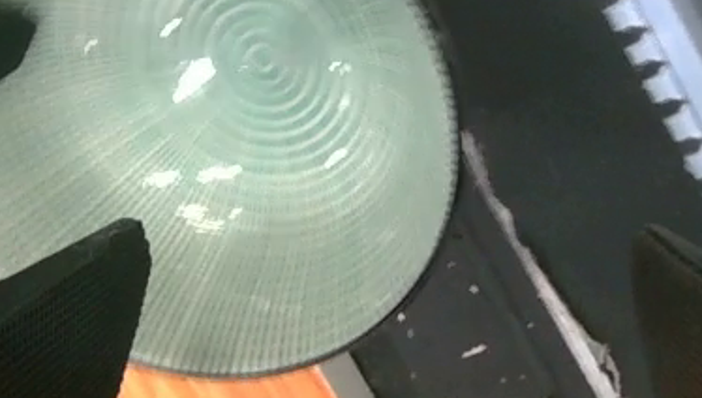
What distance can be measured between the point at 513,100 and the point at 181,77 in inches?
3.44

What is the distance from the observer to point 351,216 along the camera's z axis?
0.173 metres

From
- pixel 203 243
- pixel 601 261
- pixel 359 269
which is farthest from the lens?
pixel 601 261

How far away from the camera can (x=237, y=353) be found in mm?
174

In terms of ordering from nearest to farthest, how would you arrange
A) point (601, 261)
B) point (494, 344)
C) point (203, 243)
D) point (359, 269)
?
point (359, 269), point (203, 243), point (601, 261), point (494, 344)

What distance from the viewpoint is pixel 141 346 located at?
0.178m

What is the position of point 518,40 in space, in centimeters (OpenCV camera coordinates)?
(4.4, -4.2, 20.8)

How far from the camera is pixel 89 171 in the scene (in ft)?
0.612

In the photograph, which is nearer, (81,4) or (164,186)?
(81,4)

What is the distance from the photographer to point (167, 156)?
0.190 metres

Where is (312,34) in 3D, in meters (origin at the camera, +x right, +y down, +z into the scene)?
(-0.008, -0.035, 0.172)

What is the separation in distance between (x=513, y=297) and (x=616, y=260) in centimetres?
3.5

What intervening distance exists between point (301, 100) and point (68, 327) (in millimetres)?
81

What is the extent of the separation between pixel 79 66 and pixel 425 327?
0.137 m

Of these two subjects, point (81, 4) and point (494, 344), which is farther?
point (494, 344)

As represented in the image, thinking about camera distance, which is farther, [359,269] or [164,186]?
[164,186]

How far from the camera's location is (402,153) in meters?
0.160

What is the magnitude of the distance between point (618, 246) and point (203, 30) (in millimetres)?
121

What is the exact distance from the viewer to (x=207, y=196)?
191mm

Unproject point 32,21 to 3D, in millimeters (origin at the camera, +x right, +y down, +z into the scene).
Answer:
(-66, -37, 170)

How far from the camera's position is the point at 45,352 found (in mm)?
108

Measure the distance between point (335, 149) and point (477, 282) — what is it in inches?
3.44

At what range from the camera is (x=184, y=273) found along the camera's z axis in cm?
18.6
